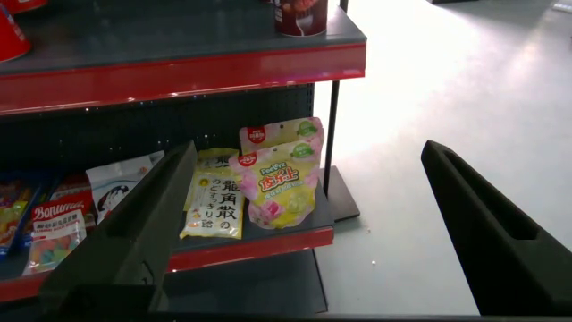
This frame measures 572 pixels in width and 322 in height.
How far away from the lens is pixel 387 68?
232.2cm

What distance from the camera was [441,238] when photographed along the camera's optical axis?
1.275 meters

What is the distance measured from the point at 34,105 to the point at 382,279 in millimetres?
1179

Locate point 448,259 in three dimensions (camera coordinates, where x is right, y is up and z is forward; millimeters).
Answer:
(676, -406, 1207)

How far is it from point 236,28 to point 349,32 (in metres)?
0.145

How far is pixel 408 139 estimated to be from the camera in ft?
5.773

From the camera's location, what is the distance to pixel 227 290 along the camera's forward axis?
1.003 meters

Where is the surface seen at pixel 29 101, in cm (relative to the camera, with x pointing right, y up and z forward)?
(-26.8, 6.3, 31.2)

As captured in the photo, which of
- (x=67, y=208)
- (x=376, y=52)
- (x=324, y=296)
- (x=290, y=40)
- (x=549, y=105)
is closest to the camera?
(x=290, y=40)

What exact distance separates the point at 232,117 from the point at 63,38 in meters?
0.445

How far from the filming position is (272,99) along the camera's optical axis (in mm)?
782

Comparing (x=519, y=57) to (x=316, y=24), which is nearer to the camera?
(x=316, y=24)

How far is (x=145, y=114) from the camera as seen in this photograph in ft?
2.445

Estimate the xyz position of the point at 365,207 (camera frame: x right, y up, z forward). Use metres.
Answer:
(0.384, -0.222, 1.392)

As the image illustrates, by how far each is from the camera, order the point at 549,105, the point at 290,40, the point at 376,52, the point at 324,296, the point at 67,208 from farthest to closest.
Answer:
the point at 376,52 → the point at 549,105 → the point at 324,296 → the point at 67,208 → the point at 290,40

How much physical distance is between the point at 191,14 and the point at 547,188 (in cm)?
187.1

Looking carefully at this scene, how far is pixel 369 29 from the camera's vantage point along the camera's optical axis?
281.6cm

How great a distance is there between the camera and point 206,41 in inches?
13.78

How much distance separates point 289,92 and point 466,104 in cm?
175.9

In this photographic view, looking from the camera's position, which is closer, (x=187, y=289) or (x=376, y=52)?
(x=187, y=289)

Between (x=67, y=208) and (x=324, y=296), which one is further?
(x=324, y=296)

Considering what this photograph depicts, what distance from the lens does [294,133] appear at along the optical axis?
0.601 m

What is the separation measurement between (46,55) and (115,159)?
1.684 feet
